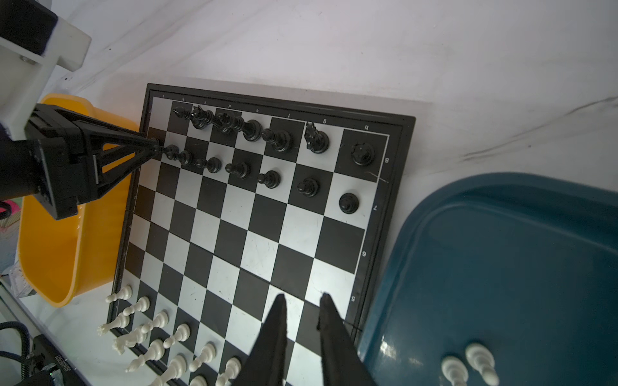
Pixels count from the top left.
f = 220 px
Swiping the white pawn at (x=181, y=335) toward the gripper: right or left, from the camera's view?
Right.
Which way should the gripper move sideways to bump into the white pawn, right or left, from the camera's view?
Left.
